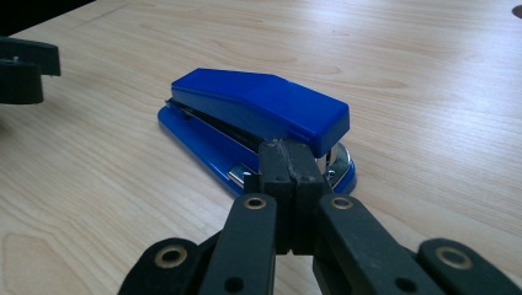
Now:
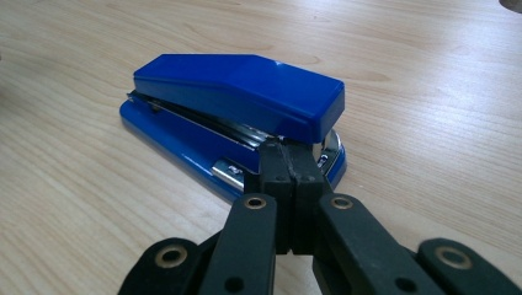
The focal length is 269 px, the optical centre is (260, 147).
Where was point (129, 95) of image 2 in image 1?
[167, 101]
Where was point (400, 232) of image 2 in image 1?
[423, 222]
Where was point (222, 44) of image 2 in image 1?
[248, 58]
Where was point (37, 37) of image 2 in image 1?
[83, 56]
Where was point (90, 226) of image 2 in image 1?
[142, 216]
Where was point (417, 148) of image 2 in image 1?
[436, 147]
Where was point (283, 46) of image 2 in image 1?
[305, 58]
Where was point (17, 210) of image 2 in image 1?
[79, 203]
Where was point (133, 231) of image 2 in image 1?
[180, 221]
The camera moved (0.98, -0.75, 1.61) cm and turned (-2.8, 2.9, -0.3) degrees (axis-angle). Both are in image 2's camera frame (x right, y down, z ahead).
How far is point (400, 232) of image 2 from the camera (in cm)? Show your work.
In image 1: (423, 222)
Lens distortion: small
With the camera's turn undone = (423, 222) rotated by (2.8, -2.9, 0.3) degrees = (403, 207)
Disparity in y = 207 - 232 = -25 px
Pixels from centre = 207 - 147 = 60 px
Depth = (focal length * move down - pixels from centre * move ahead) / disparity = (269 * (-0.75) - 60 * 1.61) / (-25) = (-201.75 - 96.6) / (-25) = -298.35 / (-25) = 11.9 cm
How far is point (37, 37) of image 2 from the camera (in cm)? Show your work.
In image 1: (83, 56)
Lens distortion: small
With the camera's turn undone = (83, 56) rotated by (2.8, -2.9, 0.3) degrees = (60, 36)
Disparity in x = 60 - 37 = 23 px
Pixels from centre = 60 - 260 = -200 px
Depth = (focal length * move right - pixels from centre * move ahead) / disparity = (269 * 0.98 - (-200) * 1.61) / 23 = (263.62 - (-322)) / 23 = 585.62 / 23 = 25.5 cm
